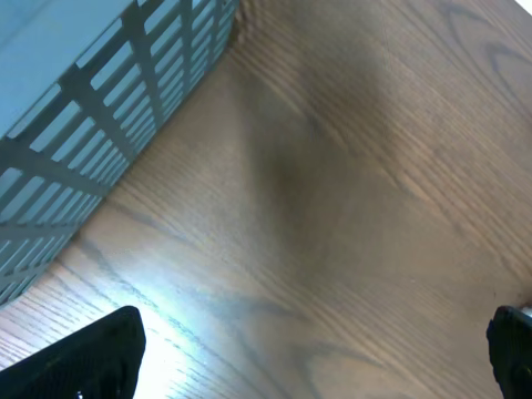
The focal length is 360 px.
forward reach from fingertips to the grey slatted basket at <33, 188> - 9.8 cm
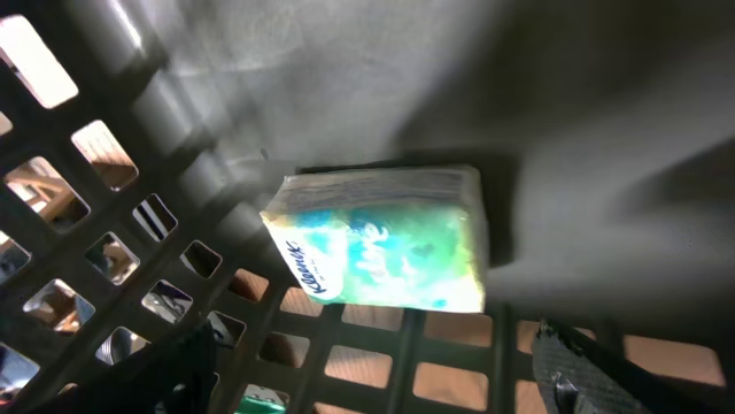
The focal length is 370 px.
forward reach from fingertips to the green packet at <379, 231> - 3.3 cm
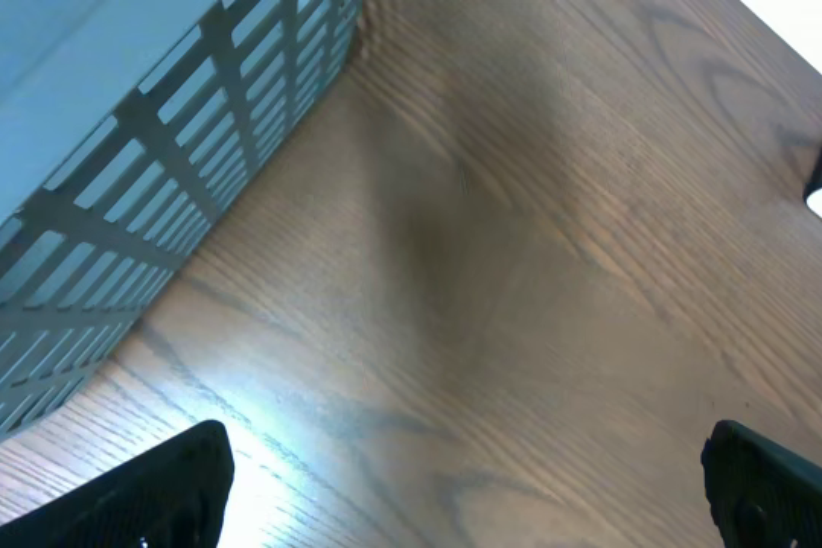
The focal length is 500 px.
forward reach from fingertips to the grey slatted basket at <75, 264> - 9.5 cm
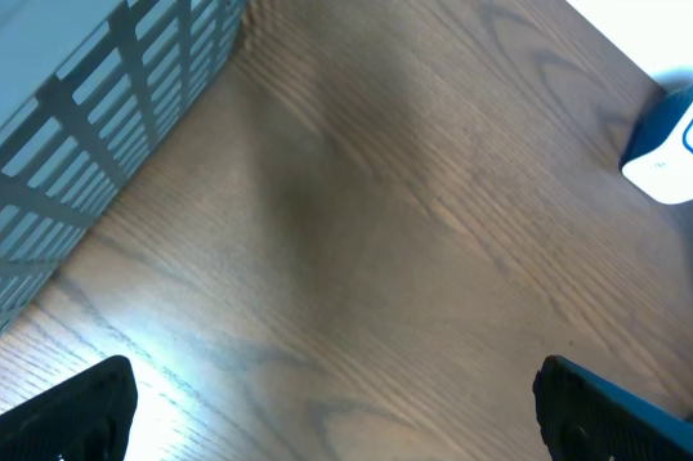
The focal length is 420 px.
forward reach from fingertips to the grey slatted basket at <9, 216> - 9.7 cm
